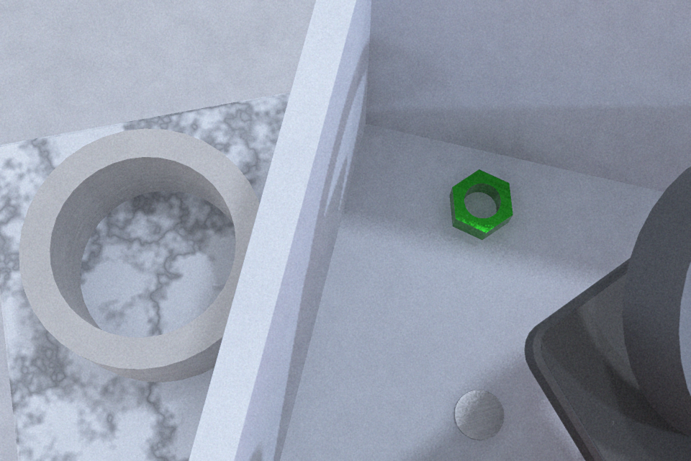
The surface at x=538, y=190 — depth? 18 inches
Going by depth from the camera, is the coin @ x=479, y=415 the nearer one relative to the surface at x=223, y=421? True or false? False
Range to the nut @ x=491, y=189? 18 inches
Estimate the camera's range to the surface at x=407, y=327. 18 inches
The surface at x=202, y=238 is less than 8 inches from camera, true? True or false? False
